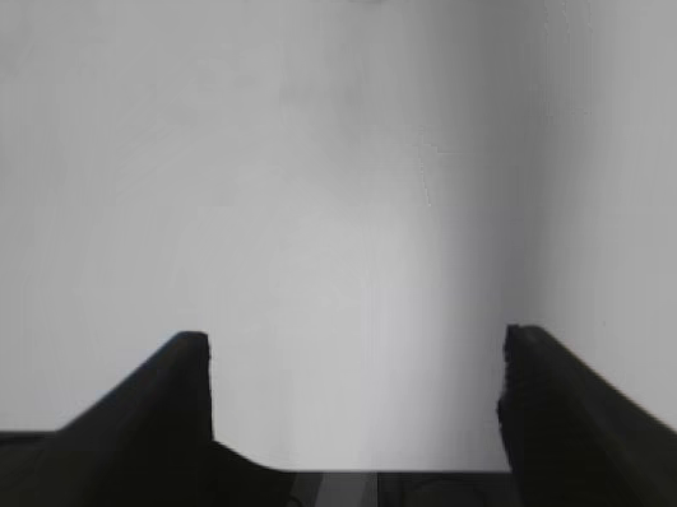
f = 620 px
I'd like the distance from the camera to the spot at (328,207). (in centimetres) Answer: 33.3 centimetres
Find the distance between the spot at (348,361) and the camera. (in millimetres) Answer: 349 millimetres
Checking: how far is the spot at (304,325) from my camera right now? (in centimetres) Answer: 34.8 centimetres
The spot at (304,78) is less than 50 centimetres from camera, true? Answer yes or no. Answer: yes
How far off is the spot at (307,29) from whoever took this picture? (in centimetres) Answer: 31.5 centimetres
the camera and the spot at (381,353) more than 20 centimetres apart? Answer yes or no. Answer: yes
